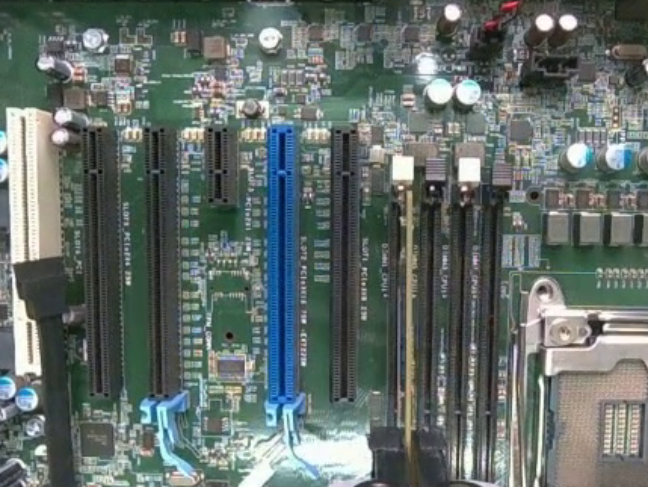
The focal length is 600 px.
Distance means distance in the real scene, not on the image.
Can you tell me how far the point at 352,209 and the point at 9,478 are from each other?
151 mm

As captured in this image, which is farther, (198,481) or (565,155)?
(198,481)

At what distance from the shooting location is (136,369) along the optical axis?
211mm

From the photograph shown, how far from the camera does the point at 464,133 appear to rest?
196mm

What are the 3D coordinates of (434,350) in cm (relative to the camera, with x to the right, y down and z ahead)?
(3.7, 3.6, 19.6)

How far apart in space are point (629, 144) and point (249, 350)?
0.146 metres

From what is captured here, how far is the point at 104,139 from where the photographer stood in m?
0.199

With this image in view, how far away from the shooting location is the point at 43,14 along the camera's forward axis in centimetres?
20.8

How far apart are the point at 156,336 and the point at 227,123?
0.246 feet

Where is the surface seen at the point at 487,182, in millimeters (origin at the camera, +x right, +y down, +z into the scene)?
(54, -20, 192)

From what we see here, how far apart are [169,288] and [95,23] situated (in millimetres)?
92

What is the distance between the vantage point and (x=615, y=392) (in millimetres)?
192

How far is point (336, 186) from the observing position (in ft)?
0.631

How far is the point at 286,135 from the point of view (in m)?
0.192

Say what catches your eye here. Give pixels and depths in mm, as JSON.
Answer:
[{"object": "open CPU socket", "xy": [623, 403], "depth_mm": 192}, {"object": "motherboard", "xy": [227, 360], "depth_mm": 207}]

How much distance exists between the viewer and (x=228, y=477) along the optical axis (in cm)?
21.0
